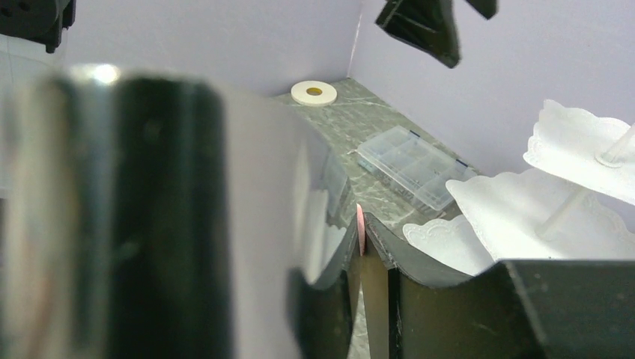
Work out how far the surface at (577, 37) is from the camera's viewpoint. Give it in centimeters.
Approx. 48.6 cm
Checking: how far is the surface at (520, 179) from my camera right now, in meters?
Approx. 0.458 m
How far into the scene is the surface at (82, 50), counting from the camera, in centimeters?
Approx. 58.1 cm
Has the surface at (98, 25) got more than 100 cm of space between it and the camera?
No
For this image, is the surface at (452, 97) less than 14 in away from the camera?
No
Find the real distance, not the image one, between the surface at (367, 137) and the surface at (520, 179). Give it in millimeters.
Approx. 353 mm
